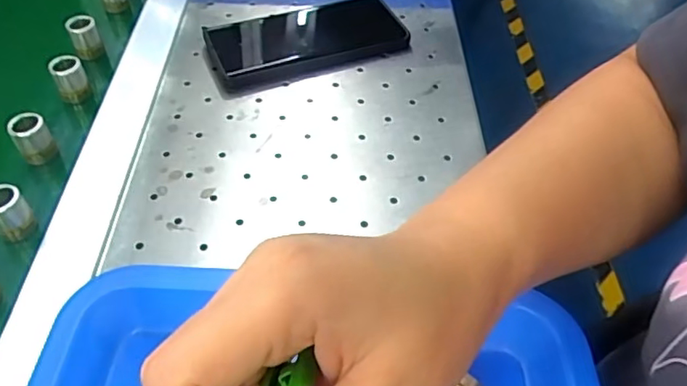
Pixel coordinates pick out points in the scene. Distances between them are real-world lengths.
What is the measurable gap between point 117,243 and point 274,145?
0.406 feet

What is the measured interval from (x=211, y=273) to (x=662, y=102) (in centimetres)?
24.0

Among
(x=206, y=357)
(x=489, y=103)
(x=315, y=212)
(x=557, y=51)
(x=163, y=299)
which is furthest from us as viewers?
(x=557, y=51)

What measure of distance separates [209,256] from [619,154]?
23.1cm

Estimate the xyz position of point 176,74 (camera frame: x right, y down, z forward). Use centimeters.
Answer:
(-13.4, -9.5, 45.8)

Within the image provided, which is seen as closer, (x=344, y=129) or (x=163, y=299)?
(x=163, y=299)

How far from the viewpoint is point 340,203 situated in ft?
1.230

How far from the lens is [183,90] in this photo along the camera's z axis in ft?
1.468

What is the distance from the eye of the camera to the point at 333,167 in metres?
0.396

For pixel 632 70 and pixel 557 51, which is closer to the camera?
pixel 632 70

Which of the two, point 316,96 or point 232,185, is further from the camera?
point 316,96

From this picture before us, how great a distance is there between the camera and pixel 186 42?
49.2 centimetres

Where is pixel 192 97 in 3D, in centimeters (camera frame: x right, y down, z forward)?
(-11.8, -7.5, 44.5)

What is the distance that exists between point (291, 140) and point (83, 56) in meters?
0.215

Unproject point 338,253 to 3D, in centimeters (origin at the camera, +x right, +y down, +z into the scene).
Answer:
(-0.2, 1.7, 15.9)

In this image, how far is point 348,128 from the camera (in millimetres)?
417

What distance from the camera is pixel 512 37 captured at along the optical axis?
1731mm

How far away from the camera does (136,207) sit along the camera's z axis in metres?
0.370

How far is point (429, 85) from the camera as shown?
0.453 metres

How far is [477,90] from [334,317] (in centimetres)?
148.9

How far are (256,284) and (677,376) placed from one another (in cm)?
16.1

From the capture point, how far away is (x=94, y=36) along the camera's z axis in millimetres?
481

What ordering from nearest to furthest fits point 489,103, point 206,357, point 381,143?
1. point 206,357
2. point 381,143
3. point 489,103
